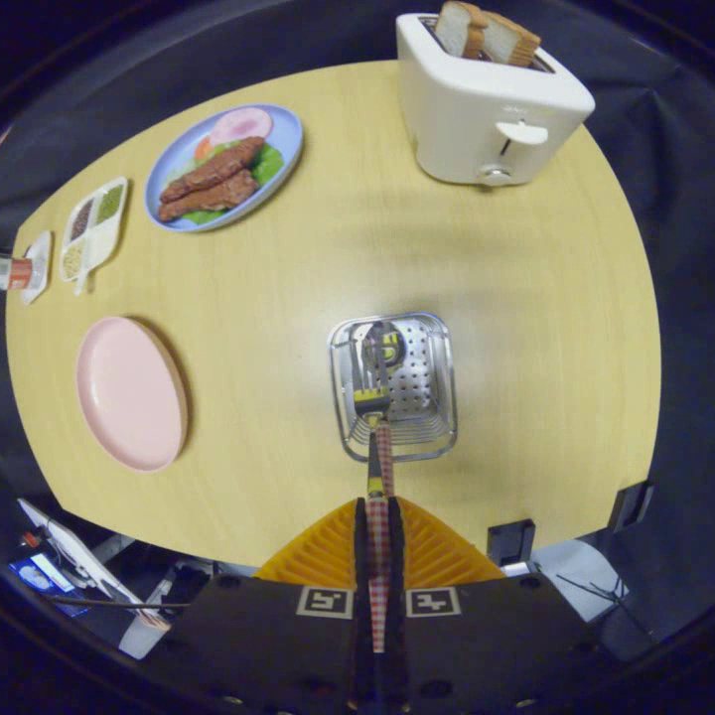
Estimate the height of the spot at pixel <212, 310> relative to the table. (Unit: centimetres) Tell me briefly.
Relative to the table, the height of the spot at pixel <212, 310> is 0.0cm.
